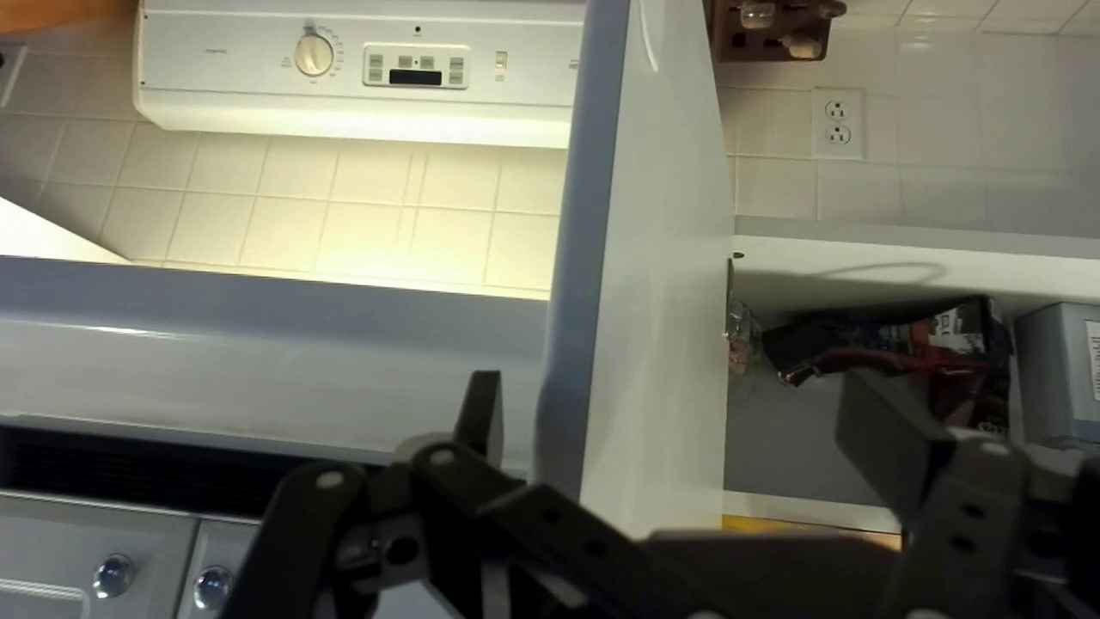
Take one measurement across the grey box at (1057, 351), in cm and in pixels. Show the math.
Actual span: about 13.1 cm
Opposite edges: (1057, 303), (1057, 438)
Apparent span = 438 - 303 = 135 px
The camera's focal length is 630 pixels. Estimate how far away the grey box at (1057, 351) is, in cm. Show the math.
Distance from the camera = focal length * actual span / apparent span = 630 * 13.1 / 135 = 61.1 cm
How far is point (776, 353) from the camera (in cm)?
72.3
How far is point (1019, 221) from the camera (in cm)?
83.9
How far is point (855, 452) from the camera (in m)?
0.15
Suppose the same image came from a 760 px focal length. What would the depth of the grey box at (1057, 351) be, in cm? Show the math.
Distance from the camera = focal length * actual span / apparent span = 760 * 13.1 / 135 = 73.7 cm
